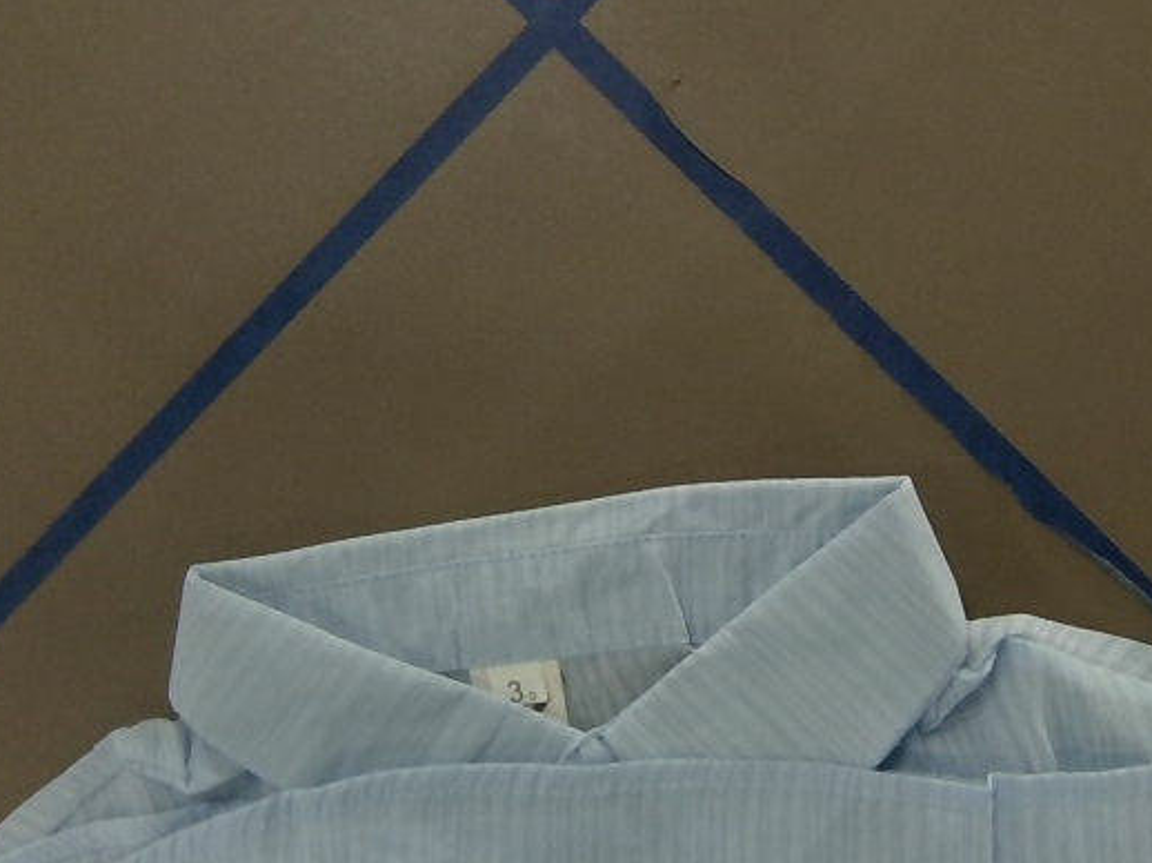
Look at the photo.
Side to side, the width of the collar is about 7 centimeters.
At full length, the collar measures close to 22 centimeters.
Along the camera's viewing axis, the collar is 27 centimeters out.
